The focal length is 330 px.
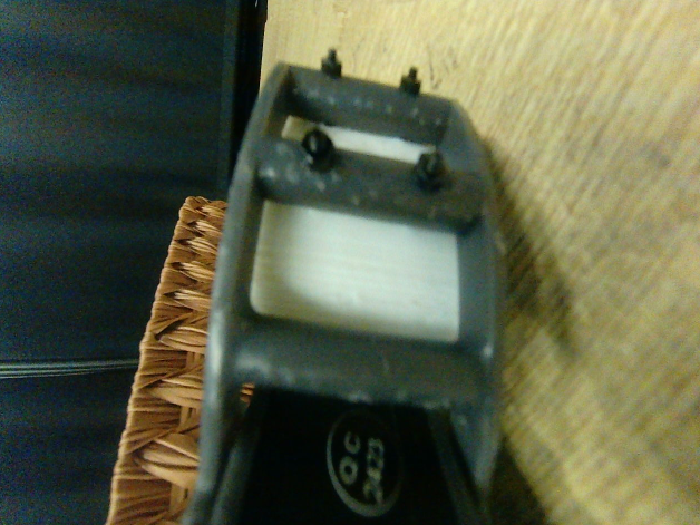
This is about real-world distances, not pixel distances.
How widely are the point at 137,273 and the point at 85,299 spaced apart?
8.5 centimetres

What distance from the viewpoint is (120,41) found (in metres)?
0.424

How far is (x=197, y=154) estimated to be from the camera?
0.511 meters

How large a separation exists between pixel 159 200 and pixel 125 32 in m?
0.226

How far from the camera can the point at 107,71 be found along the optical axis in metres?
0.432

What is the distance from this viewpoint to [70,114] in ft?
1.430

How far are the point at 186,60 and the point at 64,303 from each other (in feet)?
1.364

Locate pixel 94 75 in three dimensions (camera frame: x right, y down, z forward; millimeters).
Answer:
(-338, -247, 428)

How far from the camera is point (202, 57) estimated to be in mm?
462

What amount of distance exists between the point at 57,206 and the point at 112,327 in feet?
0.696

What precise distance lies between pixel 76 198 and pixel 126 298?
17.4cm

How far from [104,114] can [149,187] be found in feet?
0.368

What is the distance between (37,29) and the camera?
1.272 ft

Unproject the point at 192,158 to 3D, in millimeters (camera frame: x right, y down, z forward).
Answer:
(-244, -157, 511)

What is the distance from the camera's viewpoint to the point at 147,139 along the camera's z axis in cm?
48.0

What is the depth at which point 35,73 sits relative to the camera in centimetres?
40.4

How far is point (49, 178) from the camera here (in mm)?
456

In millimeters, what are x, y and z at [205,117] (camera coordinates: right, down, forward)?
(-217, -214, 495)
